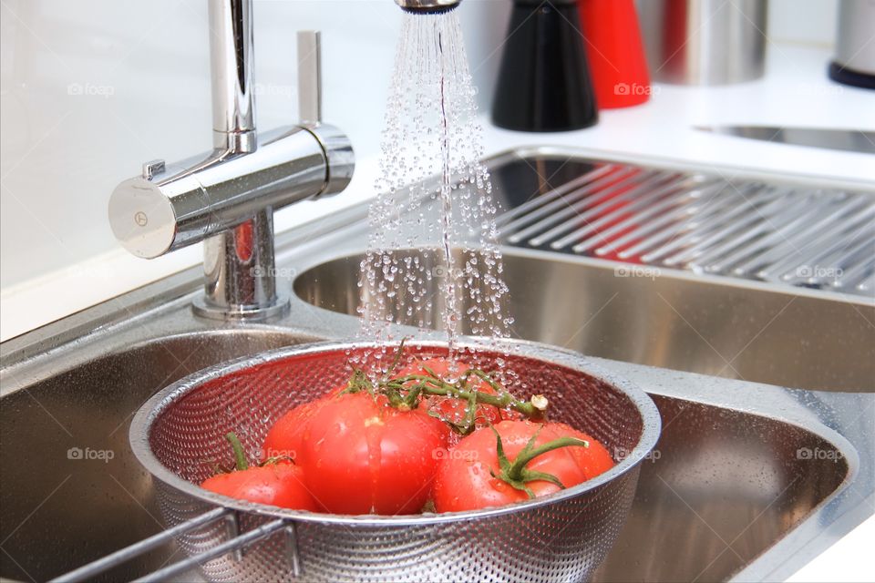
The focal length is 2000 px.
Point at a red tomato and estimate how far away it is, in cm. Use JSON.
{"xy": [483, 457], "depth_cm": 84.5}
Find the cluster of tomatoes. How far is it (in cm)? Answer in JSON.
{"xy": [413, 446], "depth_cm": 84.9}
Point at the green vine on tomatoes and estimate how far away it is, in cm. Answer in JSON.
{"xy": [439, 386], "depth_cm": 88.7}
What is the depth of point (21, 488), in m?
1.03
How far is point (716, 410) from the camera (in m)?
1.02
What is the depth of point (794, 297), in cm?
124.0
